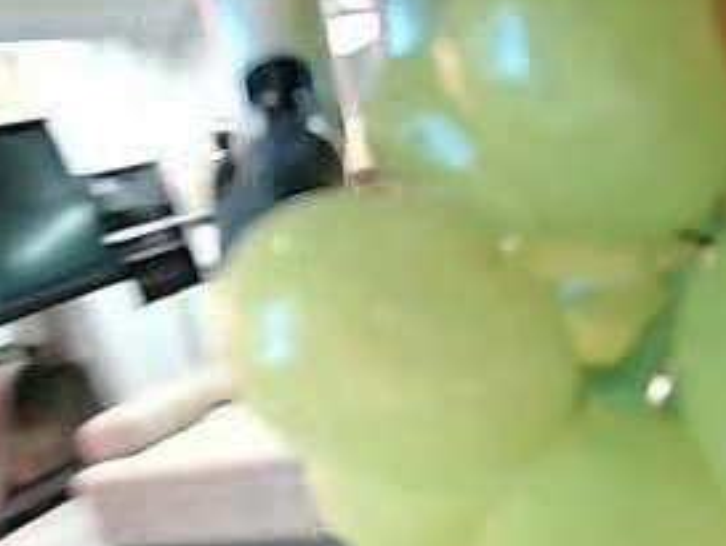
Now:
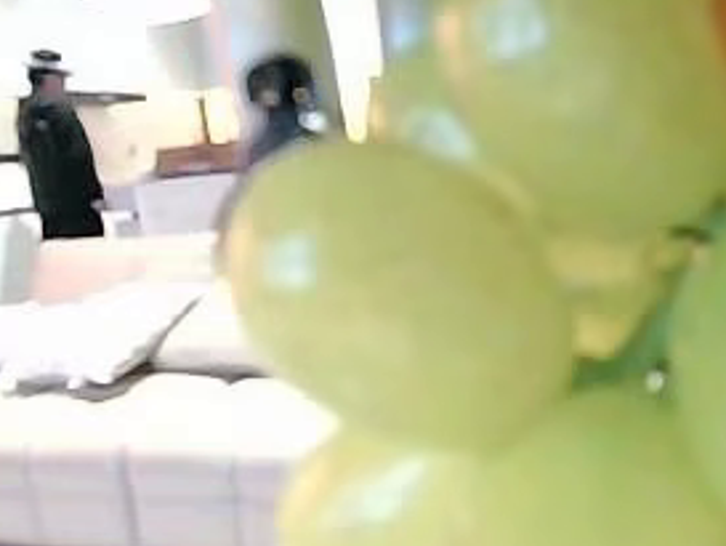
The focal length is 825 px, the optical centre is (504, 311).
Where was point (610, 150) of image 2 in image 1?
moved
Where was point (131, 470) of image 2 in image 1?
hidden
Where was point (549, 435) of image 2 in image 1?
moved
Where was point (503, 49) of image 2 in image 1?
moved
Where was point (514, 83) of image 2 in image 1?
moved
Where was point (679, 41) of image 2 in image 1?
moved
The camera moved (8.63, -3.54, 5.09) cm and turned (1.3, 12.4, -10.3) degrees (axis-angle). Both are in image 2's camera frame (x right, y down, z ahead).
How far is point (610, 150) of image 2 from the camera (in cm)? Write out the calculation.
Match in image 1: it moved, so can't triangulate
Depth by eye ≈ 7.5 cm
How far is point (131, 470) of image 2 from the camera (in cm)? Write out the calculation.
Match in image 1: hidden, so can't triangulate
Depth by eye ≈ 176.0 cm
